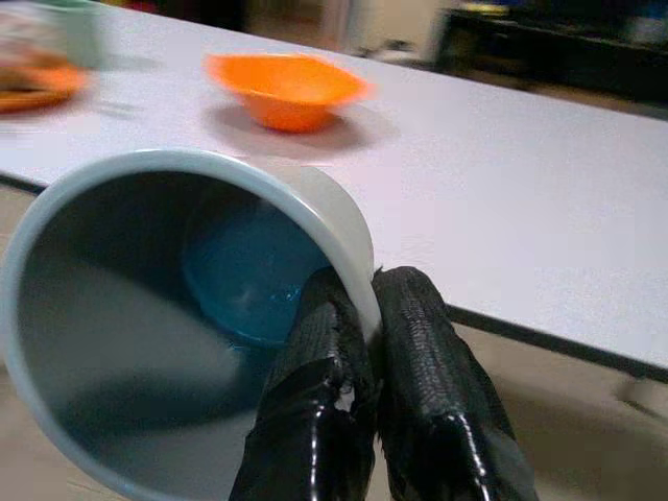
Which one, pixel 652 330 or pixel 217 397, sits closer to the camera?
pixel 217 397

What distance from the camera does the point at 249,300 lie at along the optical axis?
14.5 centimetres

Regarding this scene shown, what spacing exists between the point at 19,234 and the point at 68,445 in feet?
0.134

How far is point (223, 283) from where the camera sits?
14.4 centimetres

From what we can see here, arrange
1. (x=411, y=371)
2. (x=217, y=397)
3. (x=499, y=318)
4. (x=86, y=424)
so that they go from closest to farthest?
(x=411, y=371), (x=86, y=424), (x=217, y=397), (x=499, y=318)

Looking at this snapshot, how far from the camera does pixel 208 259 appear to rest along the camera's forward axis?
0.467 ft

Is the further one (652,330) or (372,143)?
(372,143)

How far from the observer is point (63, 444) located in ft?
0.266

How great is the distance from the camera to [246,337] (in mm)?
146

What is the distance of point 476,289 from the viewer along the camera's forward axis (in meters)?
0.302

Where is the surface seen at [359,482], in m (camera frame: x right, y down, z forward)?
(0.004, 0.035, 0.063)

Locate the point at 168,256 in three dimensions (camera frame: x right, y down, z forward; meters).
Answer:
(-0.053, 0.003, 0.135)

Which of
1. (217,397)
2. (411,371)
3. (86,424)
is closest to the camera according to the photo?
(411,371)

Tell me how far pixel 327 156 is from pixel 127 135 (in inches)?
7.92

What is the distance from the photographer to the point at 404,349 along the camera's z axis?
66 millimetres

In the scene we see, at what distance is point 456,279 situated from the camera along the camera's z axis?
0.309 m

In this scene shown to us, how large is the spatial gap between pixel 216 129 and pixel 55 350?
412 millimetres

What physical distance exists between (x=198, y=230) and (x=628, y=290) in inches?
12.96

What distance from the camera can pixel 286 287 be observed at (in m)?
0.143

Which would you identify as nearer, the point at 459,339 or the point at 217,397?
the point at 459,339

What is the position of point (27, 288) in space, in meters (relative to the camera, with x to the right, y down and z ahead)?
(-0.058, 0.008, 0.080)

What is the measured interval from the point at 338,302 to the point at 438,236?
29.6cm

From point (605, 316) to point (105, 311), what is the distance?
311mm
